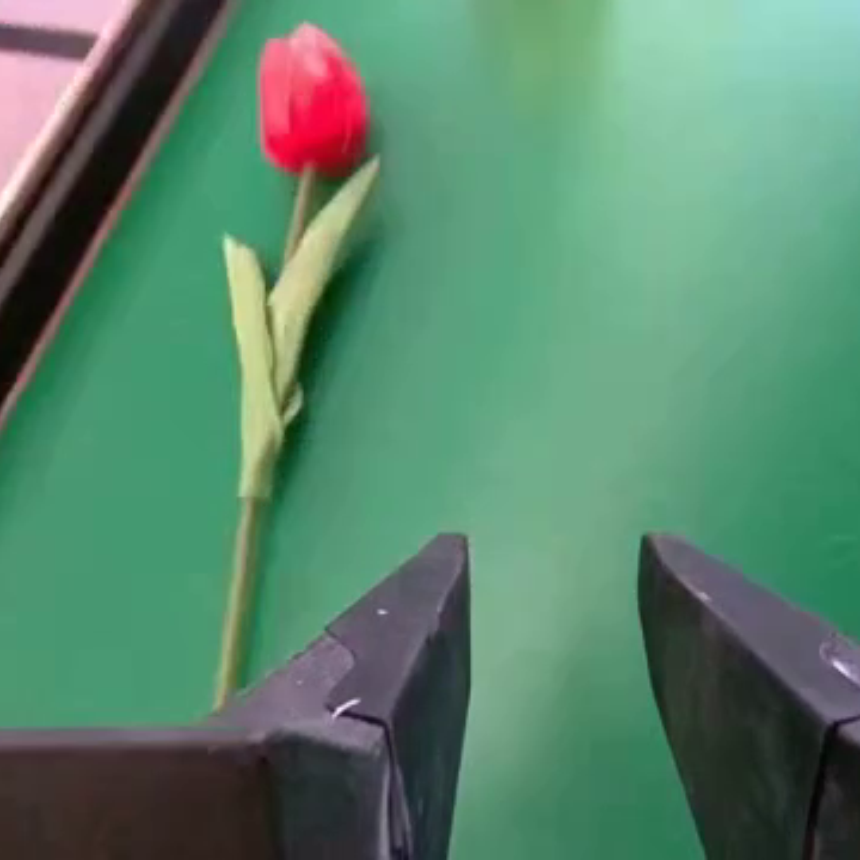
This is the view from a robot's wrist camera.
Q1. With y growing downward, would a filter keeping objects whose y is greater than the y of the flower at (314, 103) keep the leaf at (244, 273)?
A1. Yes.

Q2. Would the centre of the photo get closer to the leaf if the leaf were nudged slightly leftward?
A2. No.

